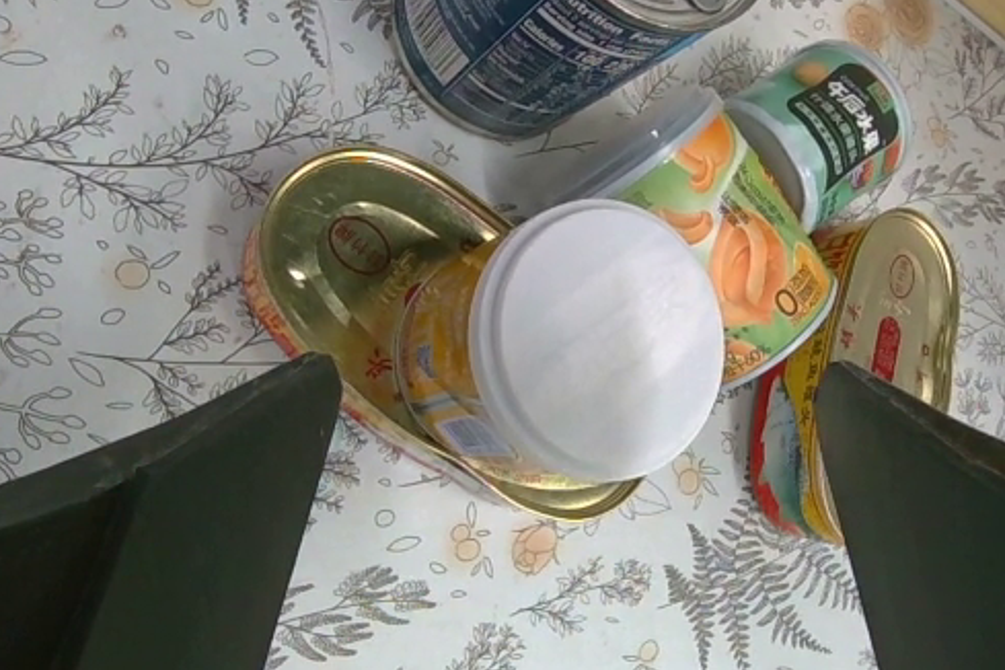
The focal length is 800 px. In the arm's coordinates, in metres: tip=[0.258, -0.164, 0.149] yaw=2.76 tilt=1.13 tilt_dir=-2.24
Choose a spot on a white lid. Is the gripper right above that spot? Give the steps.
White lid: at (597, 323)
Spot straight below the gripper: (506, 378)
Offset right in the picture ~ 0.022 m
Offset up in the picture ~ 0.013 m
Picture right, in the arm's axes = (cos(yaw), sin(yaw)) = (cos(2.76), sin(2.76)) = (-0.928, 0.372)
Picture up, in the arm's axes = (-sin(yaw), cos(yaw)) = (-0.372, -0.928)
Move = offset right * picture right + offset up * picture up = 0.022 * (-0.928, 0.372) + 0.013 * (-0.372, -0.928) = (-0.025, -0.004) m
Target = tip + move = (0.258, -0.164) + (-0.025, -0.004) = (0.233, -0.168) m
Length of the move = sqrt((-0.025)**2 + (-0.004)**2) = 0.025 m
Lined up (within 0.02 m)? 0.025 >= 0.02, so no
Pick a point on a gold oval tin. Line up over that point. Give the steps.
Gold oval tin: at (364, 220)
Spot straight below the gripper: (506, 378)
Offset right in the picture ~ -0.013 m
Offset up in the picture ~ 0.048 m
Picture right, in the arm's axes = (cos(yaw), sin(yaw)) = (cos(2.76), sin(2.76)) = (-0.928, 0.372)
Picture up, in the arm's axes = (-sin(yaw), cos(yaw)) = (-0.372, -0.928)
Move = offset right * picture right + offset up * picture up = -0.013 * (-0.928, 0.372) + 0.048 * (-0.372, -0.928) = (-0.006, -0.049) m
Target = tip + move = (0.258, -0.164) + (-0.006, -0.049) = (0.252, -0.213) m
Length of the move = sqrt((-0.006)**2 + (-0.049)**2) = 0.049 m
Lined up to begin with (within 0.02 m)? 0.049 >= 0.02, so no
